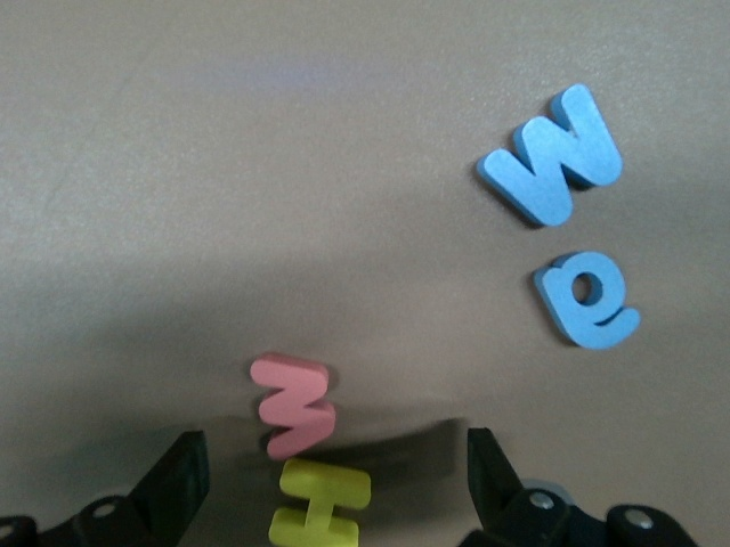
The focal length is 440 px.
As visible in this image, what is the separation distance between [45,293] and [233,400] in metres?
0.073

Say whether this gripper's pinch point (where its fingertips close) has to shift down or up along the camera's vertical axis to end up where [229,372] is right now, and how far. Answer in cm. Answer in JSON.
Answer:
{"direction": "up", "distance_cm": 2.6}

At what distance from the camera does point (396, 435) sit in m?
0.156

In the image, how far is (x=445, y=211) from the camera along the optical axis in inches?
5.67

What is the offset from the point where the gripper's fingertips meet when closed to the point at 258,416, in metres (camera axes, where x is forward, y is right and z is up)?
(-0.009, -0.028, 0.010)

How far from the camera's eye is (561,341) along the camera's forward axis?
151mm

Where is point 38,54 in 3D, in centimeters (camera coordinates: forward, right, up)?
(13.6, -10.2, 6.9)

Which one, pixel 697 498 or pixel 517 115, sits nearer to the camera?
pixel 517 115

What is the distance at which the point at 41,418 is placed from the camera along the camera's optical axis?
154mm

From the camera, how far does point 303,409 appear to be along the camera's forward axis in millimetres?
150

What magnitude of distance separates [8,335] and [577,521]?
18.2cm

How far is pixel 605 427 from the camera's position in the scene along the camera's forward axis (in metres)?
0.156

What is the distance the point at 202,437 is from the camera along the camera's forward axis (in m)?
0.145

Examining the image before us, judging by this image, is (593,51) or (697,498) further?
(697,498)

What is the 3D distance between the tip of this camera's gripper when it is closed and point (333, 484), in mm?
17

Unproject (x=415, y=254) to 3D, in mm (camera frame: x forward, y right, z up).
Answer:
(146, 16, 7)

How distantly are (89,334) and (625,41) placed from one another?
19.9cm

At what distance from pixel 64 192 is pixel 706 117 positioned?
0.209 meters

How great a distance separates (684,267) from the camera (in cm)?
14.8

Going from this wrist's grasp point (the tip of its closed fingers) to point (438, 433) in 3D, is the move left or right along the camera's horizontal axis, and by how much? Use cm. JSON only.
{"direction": "right", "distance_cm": 3.6}

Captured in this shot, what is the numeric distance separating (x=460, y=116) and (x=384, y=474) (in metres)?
0.126

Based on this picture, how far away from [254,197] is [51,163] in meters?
0.066

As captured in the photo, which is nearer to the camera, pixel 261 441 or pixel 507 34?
pixel 507 34

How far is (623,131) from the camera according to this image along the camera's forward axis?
0.141 meters

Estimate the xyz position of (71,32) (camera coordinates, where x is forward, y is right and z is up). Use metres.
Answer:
(0.135, -0.092, 0.075)
